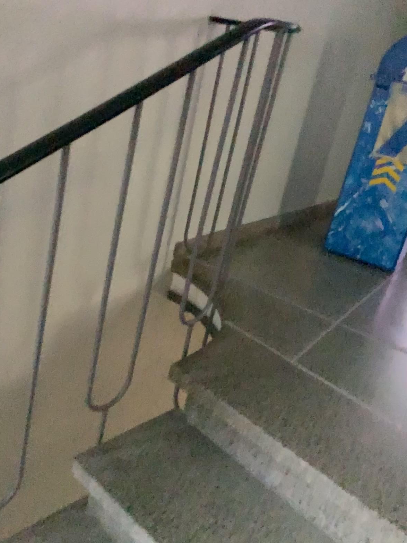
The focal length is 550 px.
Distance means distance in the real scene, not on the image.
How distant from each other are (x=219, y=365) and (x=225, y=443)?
0.22m

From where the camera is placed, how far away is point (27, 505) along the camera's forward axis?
203 centimetres

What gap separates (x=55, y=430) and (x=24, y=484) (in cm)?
22

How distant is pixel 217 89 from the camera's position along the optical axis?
2.04 m

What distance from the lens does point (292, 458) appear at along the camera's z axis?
131 centimetres

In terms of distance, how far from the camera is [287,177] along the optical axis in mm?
2894

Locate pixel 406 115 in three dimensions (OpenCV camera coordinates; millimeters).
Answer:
(922, -707, 2510)

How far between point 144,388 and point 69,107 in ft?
4.57

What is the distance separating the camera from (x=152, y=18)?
165 centimetres

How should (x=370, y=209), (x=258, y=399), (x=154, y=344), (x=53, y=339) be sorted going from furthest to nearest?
(x=370, y=209)
(x=154, y=344)
(x=53, y=339)
(x=258, y=399)

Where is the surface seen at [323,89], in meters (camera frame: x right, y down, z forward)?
(0.64, -0.97, 2.95)

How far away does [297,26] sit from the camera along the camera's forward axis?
221 centimetres

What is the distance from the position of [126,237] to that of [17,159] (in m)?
1.00

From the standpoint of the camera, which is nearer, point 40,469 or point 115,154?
point 115,154

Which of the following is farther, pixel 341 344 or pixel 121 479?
pixel 341 344

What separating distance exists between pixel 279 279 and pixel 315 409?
2.89 feet

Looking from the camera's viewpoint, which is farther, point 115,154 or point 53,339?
point 53,339

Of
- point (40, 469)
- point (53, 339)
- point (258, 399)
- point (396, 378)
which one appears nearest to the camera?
point (258, 399)

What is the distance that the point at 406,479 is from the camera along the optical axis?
1261mm

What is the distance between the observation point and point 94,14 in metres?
1.45

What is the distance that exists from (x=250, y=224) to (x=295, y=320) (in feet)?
3.07

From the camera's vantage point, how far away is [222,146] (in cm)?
218

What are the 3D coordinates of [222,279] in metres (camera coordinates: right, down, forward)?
(0.06, 0.03, 1.80)
